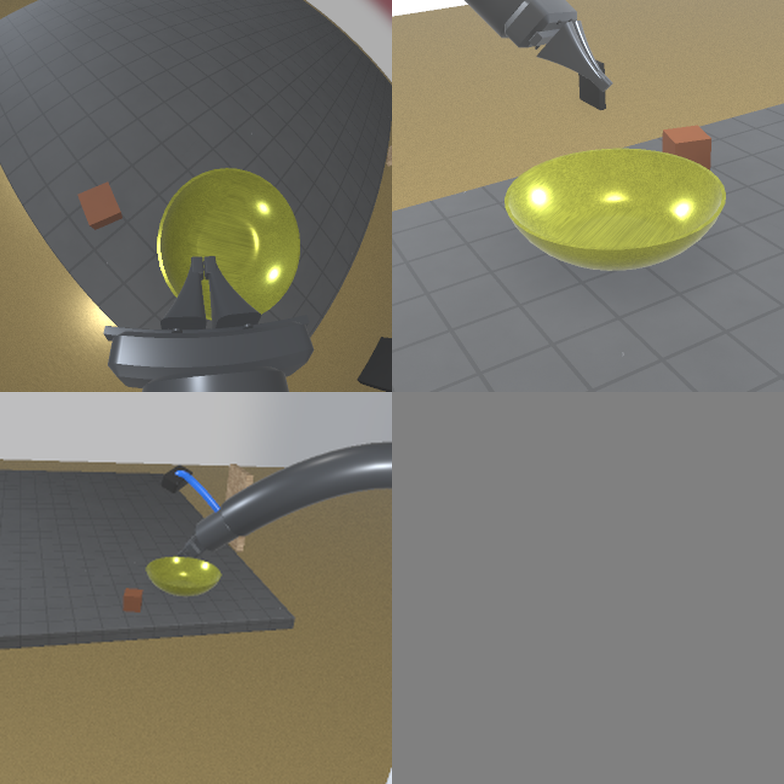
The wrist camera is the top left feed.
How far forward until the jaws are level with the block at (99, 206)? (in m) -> 0.074 m
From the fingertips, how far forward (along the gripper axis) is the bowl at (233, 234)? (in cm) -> 10.0 cm
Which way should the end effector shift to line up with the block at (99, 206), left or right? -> left
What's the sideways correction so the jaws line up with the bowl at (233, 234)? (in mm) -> 50 mm to the right
